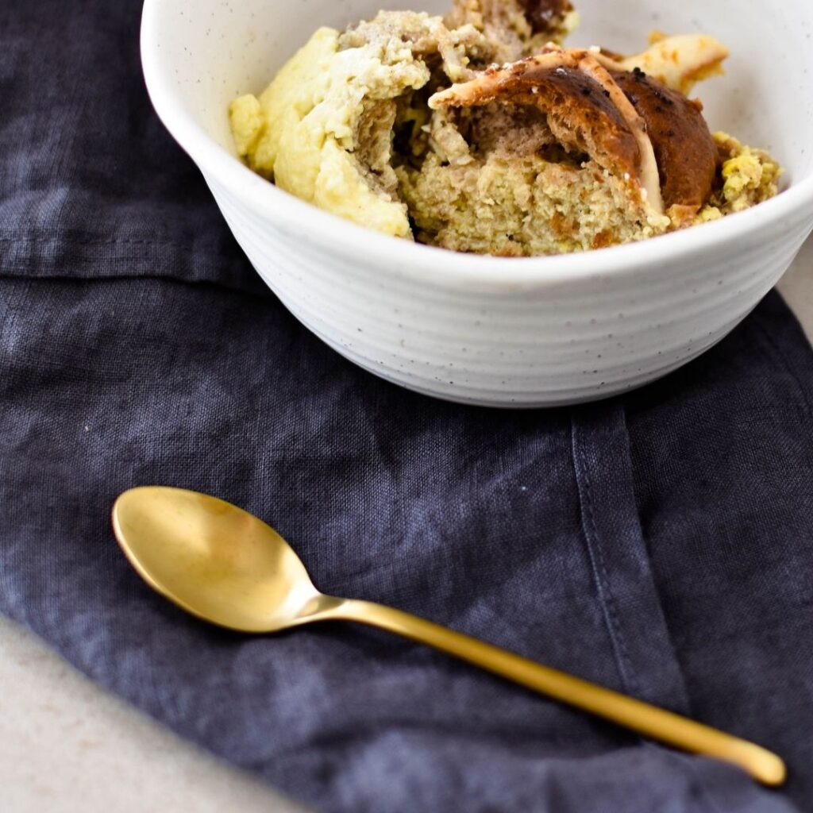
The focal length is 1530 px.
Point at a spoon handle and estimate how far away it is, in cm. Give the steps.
Pixel: (573, 691)
Endpoints: (339, 603), (784, 772)
Apparent span = √((784 - 339)² + (772 - 603)²) = 476 px
Real span ≈ 9.7 cm
Distance from the camera = focal length · real span / apparent span = 1530 · 9.7 / 476 = 31.2 cm
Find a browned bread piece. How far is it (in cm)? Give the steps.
Pixel: (572, 112)
Endpoints: (489, 68), (655, 161)
Apparent span = √((655 - 489)² + (161 - 68)²) = 190 px
Real span ≈ 4.4 cm
Distance from the camera = focal length · real span / apparent span = 1530 · 4.4 / 190 = 35.4 cm
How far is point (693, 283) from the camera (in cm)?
32.2
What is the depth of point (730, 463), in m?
0.361
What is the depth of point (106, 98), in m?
0.424
